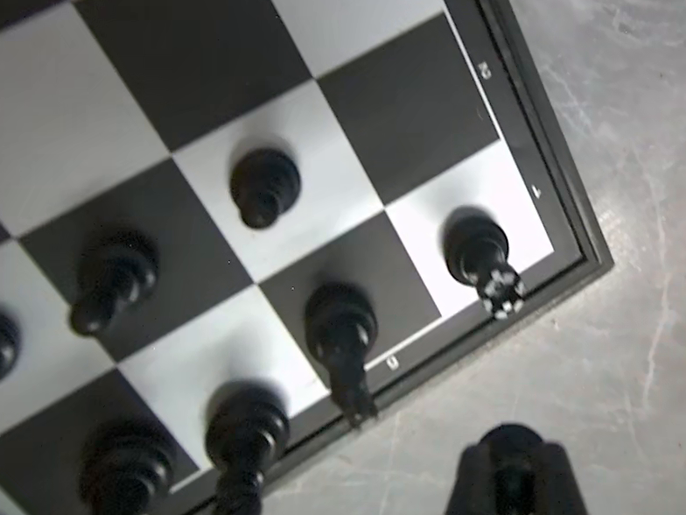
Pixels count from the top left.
Prompt: Which would the camera see as farther away: the board at (503,63) or the black pawn at (512,492)?
[A] the board
[B] the black pawn
Response: A

Prompt: I'm wondering how far the black rook at (477,251) is from pixel (685,355).
[A] 111mm
[B] 25mm
[C] 68mm
[D] 41mm
Response: A

Prompt: Can you tell how far pixel (159,198) is from the camera?
[A] 155mm
[B] 75mm
Response: A

